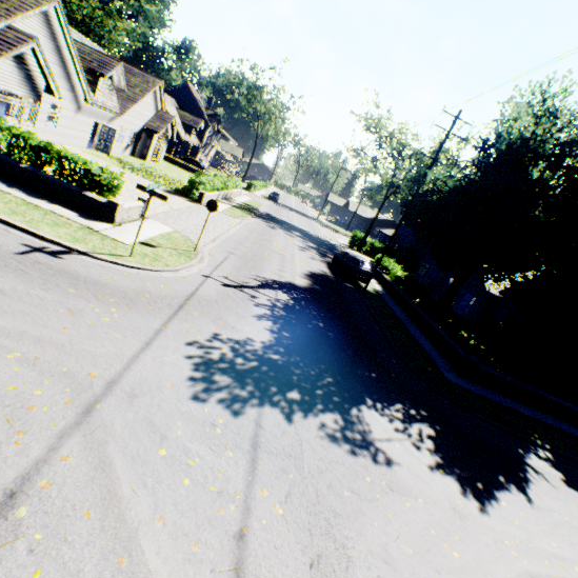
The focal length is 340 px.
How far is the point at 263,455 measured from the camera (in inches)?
236

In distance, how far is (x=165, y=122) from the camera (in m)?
33.9

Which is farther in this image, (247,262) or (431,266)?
(431,266)

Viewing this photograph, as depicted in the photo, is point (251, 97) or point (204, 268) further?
point (251, 97)

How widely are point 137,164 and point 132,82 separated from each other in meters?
7.72

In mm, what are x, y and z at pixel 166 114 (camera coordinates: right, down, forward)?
(-12789, -18405, 34550)

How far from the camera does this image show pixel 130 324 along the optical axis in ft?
25.2

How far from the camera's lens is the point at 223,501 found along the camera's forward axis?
16.1 ft

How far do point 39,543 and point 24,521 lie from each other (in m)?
0.30

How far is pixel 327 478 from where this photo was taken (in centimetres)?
616

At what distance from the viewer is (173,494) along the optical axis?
4.69 m

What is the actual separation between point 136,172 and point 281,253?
13.9m

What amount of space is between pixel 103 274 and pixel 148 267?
1.60 meters

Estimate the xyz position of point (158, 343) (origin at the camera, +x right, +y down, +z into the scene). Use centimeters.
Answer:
(-286, 118, 752)

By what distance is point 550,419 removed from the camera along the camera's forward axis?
47.6 ft

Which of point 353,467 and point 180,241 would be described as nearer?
point 353,467

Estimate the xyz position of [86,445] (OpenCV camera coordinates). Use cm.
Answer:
(-276, 213, 476)

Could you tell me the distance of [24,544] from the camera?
3.57 meters

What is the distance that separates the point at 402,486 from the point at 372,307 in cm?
1256

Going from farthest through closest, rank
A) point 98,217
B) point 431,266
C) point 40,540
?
point 431,266, point 98,217, point 40,540

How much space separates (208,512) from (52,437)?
7.62ft

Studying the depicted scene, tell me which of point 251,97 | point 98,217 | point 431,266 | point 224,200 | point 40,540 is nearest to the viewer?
point 40,540

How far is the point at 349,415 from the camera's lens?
27.1ft
